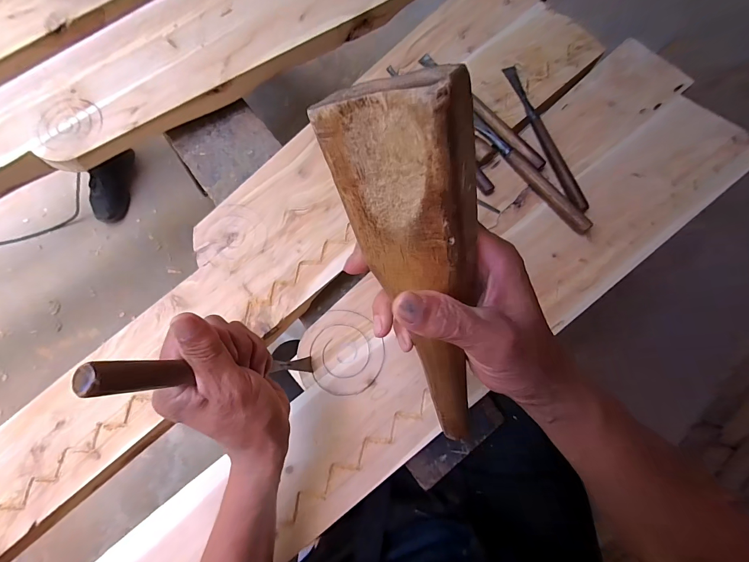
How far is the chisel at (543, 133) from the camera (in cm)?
47.7
